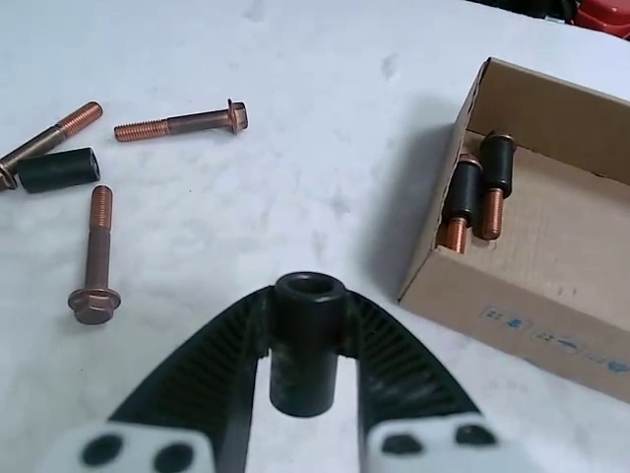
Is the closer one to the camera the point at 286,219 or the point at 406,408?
the point at 406,408

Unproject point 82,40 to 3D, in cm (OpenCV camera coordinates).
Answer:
(-14.2, -11.7, 27.8)

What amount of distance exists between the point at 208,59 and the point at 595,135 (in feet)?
0.749

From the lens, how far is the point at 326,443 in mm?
167

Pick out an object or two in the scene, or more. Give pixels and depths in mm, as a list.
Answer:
- held sleeve [304, 360]: 122 mm

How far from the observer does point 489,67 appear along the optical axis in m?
0.235

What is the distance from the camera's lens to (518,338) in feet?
0.595

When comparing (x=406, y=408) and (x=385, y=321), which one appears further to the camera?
(x=385, y=321)

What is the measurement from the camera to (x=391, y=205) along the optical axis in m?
0.233

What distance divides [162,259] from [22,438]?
0.084 meters

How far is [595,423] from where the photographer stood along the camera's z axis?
180 mm

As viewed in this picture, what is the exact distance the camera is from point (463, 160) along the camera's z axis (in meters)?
0.233

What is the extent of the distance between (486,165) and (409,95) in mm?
73

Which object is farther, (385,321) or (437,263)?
(437,263)

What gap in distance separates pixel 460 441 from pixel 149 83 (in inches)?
10.03

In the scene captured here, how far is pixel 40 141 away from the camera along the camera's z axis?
0.721 feet

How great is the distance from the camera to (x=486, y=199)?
0.230 meters

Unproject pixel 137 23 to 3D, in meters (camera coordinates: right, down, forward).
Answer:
(-0.113, -0.134, 0.291)
